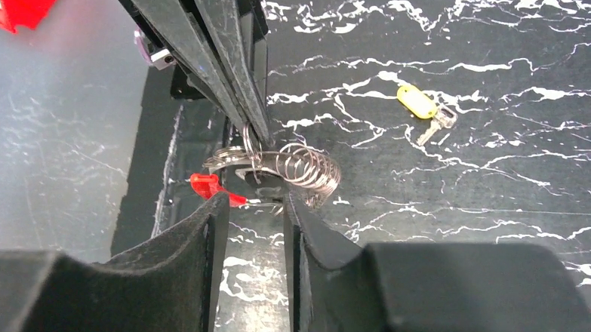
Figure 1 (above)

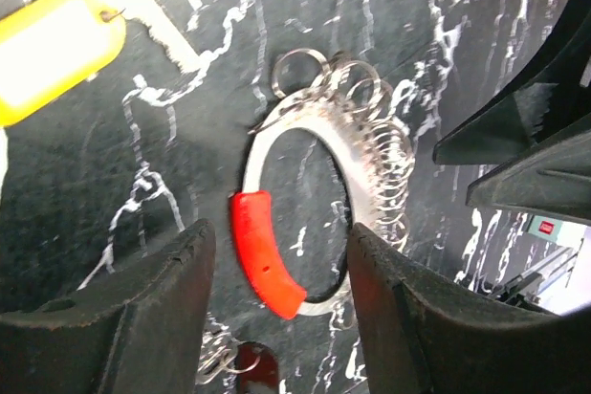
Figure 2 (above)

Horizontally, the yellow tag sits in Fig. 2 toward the left.
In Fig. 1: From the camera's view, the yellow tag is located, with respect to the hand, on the right.
